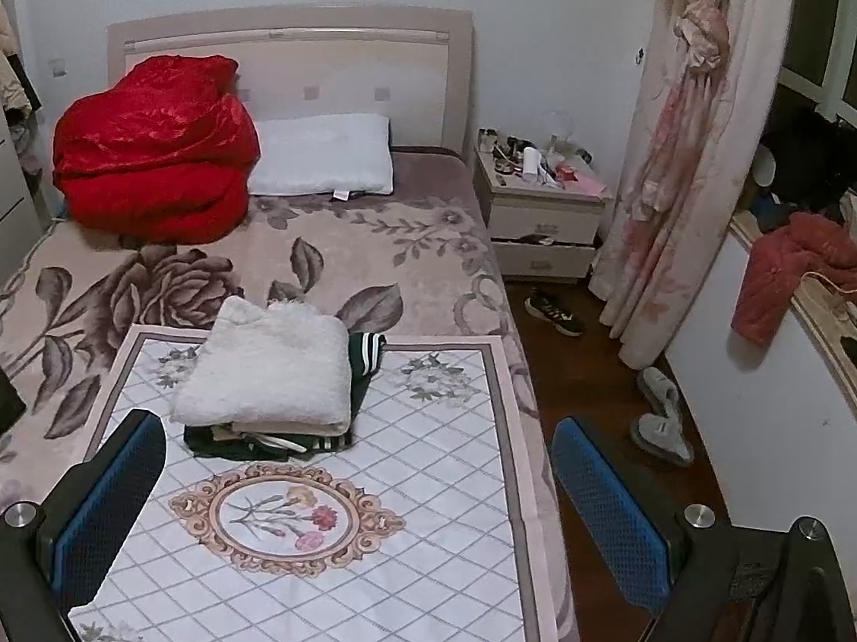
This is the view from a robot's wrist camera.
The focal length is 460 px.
Give me the width of the fluffy white garment at column 270, row 369, please. Round it.

My estimate is 27 centimeters.

Based on this photo, what's the distance between the fluffy white garment at column 270, row 369 and the red garment at column 156, row 156? Round it.

Around 72 centimeters.

I'd like the distance from the camera to the red garment at column 156, row 156. Round it.

The camera is 110 centimeters from the red garment at column 156, row 156.

